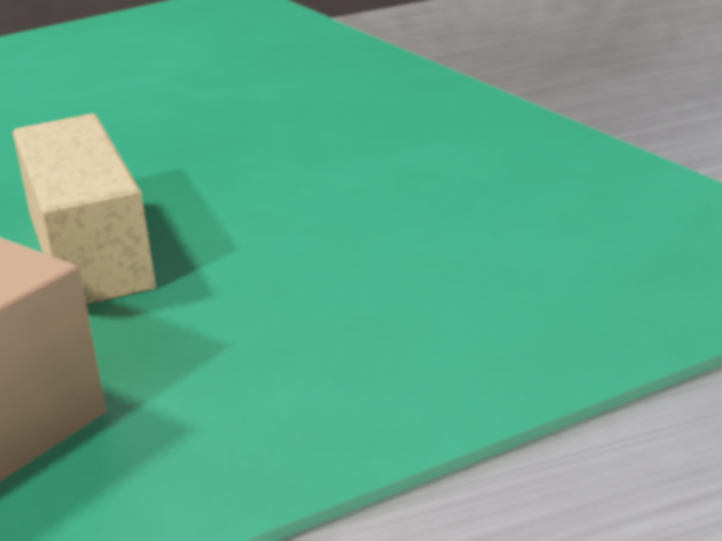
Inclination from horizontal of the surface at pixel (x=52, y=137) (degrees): 0 degrees
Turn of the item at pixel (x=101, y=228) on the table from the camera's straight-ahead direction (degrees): 20 degrees
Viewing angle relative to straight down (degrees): 62 degrees
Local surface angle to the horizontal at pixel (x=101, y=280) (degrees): 90 degrees
